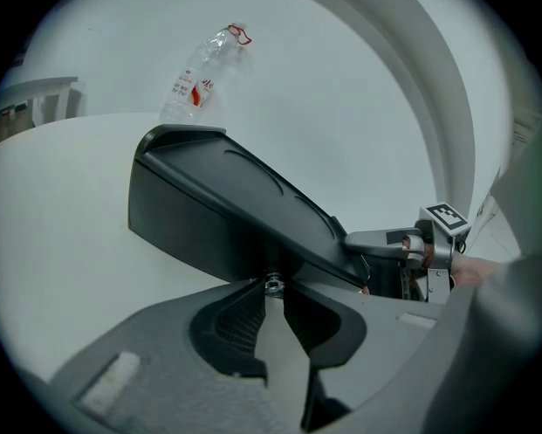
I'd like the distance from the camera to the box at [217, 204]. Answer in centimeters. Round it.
Roughly 8 cm.
